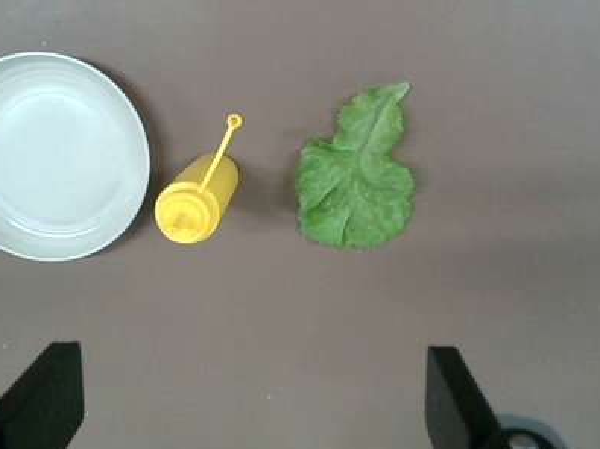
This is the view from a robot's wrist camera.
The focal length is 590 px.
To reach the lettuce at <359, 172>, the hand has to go right.
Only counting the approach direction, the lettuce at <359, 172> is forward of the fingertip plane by 38.8 centimeters.
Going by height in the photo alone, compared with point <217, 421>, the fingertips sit higher.
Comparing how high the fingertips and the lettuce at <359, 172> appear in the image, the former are lower.
